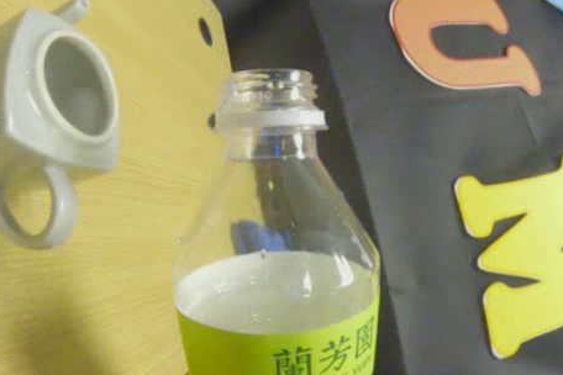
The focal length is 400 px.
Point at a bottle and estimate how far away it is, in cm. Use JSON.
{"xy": [275, 260], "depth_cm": 9.3}
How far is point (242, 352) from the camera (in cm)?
9.1
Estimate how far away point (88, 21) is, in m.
0.222
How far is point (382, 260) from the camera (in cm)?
65.9
